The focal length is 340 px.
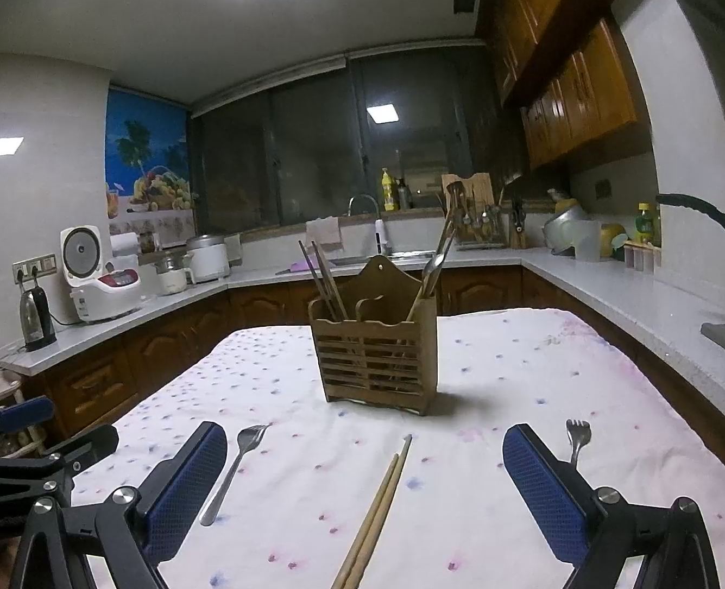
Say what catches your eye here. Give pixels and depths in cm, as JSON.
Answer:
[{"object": "metal fork", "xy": [234, 472], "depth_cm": 29.4}, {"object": "wooden utensil holder", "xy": [376, 355], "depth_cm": 38.7}]

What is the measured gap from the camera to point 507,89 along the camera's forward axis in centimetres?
149.1

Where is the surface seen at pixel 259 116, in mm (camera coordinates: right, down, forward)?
(-746, -1329, 2146)

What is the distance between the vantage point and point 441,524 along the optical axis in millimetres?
209

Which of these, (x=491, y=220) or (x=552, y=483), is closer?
(x=552, y=483)

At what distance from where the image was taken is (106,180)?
58.39 inches

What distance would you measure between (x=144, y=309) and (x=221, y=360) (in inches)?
34.82

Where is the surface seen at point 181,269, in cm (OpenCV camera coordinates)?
(-94.9, -15.1, 158.0)

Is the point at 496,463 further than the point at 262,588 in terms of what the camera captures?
Yes

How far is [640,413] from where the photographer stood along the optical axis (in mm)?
271

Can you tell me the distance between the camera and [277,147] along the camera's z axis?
217.2 centimetres

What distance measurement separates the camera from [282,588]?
158mm

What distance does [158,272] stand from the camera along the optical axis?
1537mm

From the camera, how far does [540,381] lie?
15.71 inches

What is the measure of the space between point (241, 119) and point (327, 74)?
0.715 metres

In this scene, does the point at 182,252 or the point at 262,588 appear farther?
the point at 182,252

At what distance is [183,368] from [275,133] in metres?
1.724

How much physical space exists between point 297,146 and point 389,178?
2.459ft
